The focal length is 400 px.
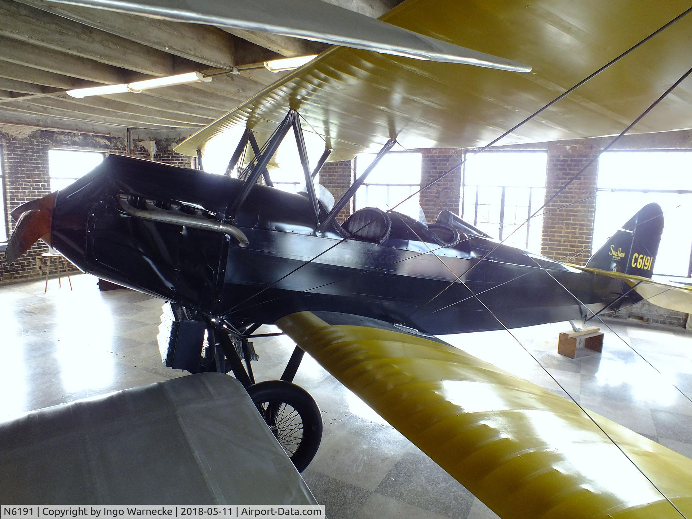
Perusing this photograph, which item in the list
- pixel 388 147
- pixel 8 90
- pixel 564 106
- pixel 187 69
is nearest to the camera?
pixel 564 106

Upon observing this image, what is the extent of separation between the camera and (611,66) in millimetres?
1566

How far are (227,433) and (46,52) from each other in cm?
437

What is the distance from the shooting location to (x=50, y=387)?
3301mm

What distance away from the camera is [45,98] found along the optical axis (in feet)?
18.6

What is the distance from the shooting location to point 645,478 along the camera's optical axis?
1.19 m

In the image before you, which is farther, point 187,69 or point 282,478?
point 187,69

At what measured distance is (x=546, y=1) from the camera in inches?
43.9

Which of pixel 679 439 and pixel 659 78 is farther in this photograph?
pixel 679 439

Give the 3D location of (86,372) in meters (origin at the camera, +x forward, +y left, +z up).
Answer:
(3.61, 2.36, -1.03)

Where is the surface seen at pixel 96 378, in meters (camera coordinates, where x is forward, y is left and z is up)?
(3.49, 2.19, -1.05)

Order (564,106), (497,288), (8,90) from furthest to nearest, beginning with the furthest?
(8,90), (497,288), (564,106)

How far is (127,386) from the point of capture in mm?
3334

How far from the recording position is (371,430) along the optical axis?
9.39ft

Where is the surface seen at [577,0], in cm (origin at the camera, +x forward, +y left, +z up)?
(110, -64, 72)

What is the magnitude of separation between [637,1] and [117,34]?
3.31 m

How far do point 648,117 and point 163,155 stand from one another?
9408 millimetres

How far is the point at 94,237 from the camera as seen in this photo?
2205mm

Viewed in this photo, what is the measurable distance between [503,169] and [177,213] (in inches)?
245

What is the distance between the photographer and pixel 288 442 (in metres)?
2.46

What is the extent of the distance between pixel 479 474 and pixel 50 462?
4.12 ft

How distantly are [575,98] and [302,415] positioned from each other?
2.28 metres

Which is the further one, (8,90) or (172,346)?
(8,90)
